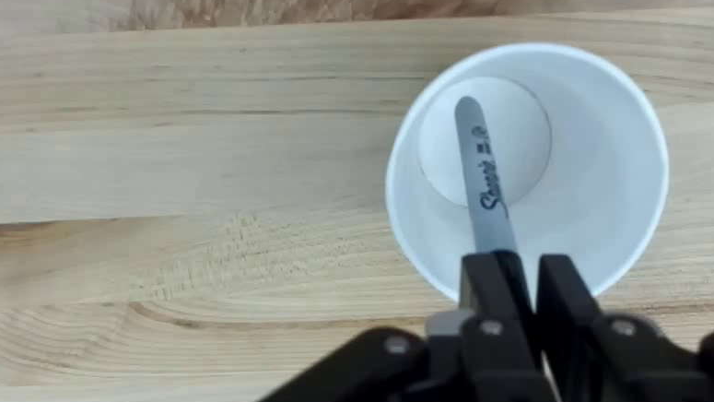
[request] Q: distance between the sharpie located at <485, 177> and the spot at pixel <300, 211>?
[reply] The distance separating the sharpie located at <485, 177> and the spot at pixel <300, 211> is roughly 13.8 centimeters.
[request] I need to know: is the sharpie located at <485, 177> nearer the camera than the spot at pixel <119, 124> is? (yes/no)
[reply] Yes
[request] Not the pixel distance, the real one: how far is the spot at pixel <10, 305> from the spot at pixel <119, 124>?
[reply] The spot at pixel <10, 305> and the spot at pixel <119, 124> are 10.7 centimeters apart.
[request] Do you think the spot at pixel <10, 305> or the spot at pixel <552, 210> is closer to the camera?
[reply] Depth-wise, of the spot at pixel <10, 305> and the spot at pixel <552, 210>, the nearer is the spot at pixel <552, 210>.
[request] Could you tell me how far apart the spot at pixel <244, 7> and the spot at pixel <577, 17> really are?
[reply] In the real scene, the spot at pixel <244, 7> and the spot at pixel <577, 17> are separated by 14.8 centimeters, point to point.
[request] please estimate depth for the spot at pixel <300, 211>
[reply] The estimated depth of the spot at pixel <300, 211> from the camera is 32.5 centimeters.
